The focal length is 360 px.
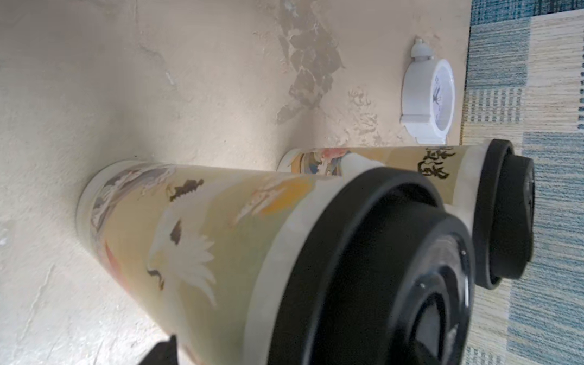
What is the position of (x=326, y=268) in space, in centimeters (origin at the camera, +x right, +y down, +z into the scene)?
(0.7, 1.7, 7.9)

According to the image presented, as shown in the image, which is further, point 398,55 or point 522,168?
point 398,55

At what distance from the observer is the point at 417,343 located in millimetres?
91

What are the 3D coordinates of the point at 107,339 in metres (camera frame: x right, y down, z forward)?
(-0.107, 0.084, 0.217)

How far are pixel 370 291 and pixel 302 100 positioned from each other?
0.257 meters

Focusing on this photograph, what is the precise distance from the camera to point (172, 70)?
0.226 metres

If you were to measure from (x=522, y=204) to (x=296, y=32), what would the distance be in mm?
209

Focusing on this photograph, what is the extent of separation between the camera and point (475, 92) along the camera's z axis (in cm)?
75.9

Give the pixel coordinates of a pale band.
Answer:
[269,290]

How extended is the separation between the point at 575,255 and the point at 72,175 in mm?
784

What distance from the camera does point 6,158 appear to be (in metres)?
0.171

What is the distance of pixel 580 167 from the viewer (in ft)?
2.141

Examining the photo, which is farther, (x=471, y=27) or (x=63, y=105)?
(x=471, y=27)

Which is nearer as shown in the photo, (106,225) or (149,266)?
(149,266)

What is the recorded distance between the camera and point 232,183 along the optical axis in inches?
4.85

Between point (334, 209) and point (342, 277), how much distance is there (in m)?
0.015

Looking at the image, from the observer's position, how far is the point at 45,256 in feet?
0.619

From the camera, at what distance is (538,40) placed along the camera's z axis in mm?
689
